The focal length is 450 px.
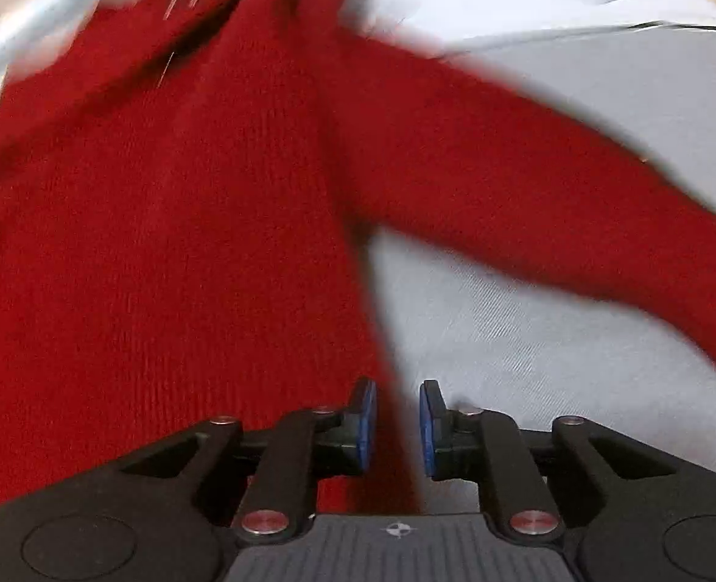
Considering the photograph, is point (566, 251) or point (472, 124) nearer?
point (566, 251)

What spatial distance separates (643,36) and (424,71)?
0.529 feet

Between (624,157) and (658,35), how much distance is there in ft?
0.412

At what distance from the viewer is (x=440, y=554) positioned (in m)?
0.051

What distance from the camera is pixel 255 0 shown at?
0.931 feet

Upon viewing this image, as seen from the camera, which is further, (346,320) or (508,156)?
(508,156)

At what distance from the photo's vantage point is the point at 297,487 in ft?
0.223

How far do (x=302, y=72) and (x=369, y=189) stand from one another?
0.339 feet

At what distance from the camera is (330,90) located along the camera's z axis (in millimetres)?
250

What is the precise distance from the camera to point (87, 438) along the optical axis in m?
0.202

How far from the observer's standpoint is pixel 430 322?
208 mm

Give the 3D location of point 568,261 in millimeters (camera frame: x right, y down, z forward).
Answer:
(97, -14, 194)

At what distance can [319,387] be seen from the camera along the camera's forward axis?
17.6 centimetres

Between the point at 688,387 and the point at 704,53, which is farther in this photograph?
the point at 704,53

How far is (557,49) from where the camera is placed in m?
0.245

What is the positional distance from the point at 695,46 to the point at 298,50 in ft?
0.911

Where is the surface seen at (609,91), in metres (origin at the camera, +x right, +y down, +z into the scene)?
(0.148, -0.120, 0.225)

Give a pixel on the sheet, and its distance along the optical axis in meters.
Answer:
(648, 392), 0.168 meters
